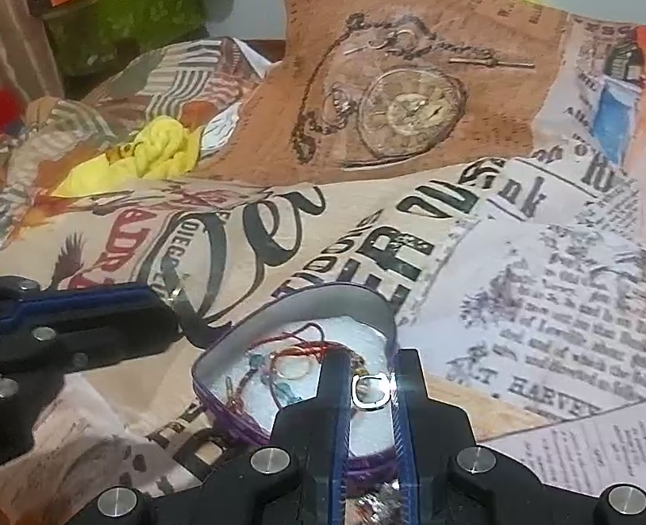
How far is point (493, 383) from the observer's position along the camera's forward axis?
0.226 m

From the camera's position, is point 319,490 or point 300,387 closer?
point 319,490

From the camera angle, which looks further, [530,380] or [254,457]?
[530,380]

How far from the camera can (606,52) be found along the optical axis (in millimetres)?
575

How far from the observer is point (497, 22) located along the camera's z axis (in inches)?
23.74

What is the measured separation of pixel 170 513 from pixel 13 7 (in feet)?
6.466

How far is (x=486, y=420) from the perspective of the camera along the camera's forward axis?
8.32 inches

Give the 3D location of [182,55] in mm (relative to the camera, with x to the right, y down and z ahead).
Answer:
(-337, -480, 1052)

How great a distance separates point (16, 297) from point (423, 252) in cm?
22.2

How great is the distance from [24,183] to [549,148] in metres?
0.837

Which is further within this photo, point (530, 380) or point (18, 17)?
point (18, 17)

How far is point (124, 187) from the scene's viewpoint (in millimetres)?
513

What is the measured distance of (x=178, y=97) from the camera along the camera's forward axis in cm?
96.8

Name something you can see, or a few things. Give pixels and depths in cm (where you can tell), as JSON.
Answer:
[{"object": "yellow cloth", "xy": [155, 152], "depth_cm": 61.5}, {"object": "ring", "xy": [368, 389]}]

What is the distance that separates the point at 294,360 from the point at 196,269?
130 millimetres

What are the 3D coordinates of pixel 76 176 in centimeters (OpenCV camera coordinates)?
(-33.0, -11.0, 58.8)

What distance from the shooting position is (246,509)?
0.068m

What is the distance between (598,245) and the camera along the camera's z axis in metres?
0.274
